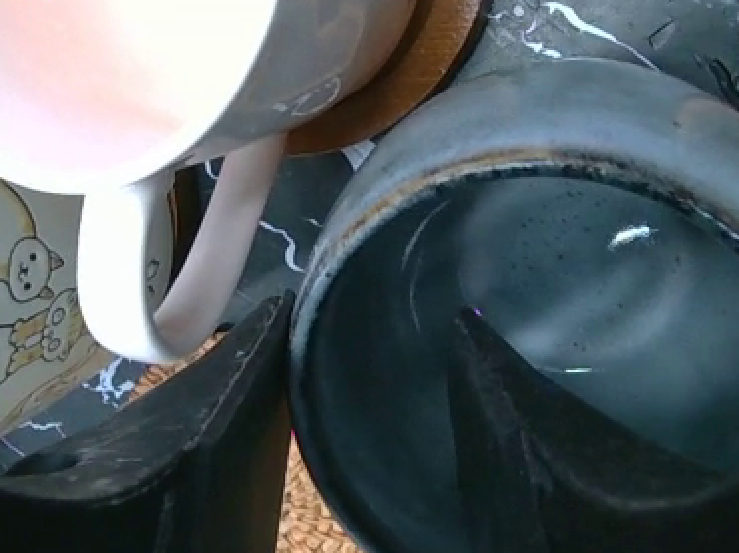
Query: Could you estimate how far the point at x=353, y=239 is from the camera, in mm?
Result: 118 mm
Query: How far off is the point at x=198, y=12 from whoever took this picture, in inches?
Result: 6.8 in
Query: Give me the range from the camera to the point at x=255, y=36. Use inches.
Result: 4.3 in
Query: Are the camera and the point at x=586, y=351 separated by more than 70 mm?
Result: yes
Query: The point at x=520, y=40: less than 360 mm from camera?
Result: yes
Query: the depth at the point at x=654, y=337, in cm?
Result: 15.7 cm
